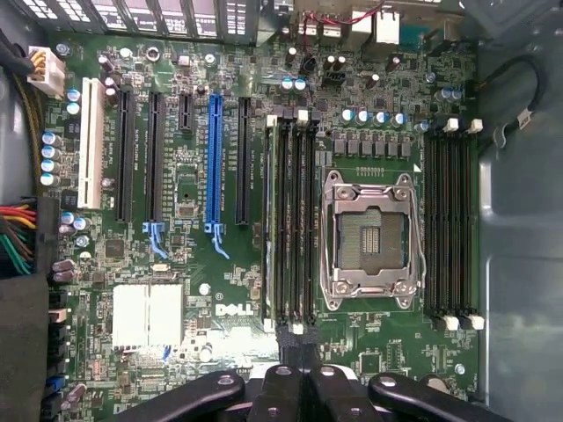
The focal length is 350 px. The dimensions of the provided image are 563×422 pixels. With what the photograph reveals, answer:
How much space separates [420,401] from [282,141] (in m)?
0.198

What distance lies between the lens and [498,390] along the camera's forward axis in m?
0.254

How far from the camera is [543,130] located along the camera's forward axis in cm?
22.2

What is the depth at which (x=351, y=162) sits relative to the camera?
0.859 feet

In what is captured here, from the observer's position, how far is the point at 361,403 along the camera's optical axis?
0.080 meters

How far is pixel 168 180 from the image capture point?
24.5 cm

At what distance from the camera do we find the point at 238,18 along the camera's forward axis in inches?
8.78

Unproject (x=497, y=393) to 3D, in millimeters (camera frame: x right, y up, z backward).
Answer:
(161, -132, -254)

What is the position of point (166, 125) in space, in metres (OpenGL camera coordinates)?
(-0.081, 0.064, -0.246)

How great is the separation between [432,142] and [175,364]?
0.250 metres

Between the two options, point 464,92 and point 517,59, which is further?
point 464,92

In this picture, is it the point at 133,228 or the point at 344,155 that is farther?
the point at 344,155

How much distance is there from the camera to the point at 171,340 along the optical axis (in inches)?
9.22

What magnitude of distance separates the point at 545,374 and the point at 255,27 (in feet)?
0.960

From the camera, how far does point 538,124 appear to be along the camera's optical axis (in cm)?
22.5

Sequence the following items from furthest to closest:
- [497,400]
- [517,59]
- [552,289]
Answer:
[497,400] > [517,59] > [552,289]

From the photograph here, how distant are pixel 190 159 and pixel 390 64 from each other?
167 mm

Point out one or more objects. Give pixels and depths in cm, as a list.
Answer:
- silver heatsink (147,313): 23.2 cm
- CPU socket (369,240): 25.9 cm
